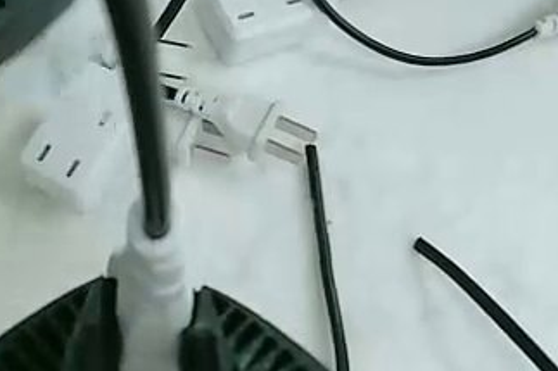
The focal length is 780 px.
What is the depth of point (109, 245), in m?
0.28
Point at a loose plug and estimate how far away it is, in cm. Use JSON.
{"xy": [249, 119], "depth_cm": 30.3}
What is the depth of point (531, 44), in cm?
33.1
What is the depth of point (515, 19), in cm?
33.5
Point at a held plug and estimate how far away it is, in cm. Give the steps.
Position in the image: (145, 273)
Edge pixels: (118, 298), (192, 293)
Size in the image = √((192 − 118)² + (298 − 293)²) = 74 px
Real size ≈ 1.2 cm
Depth = focal length × real size ÷ size in the image = 780 × 1.2 ÷ 74 = 12.6 cm
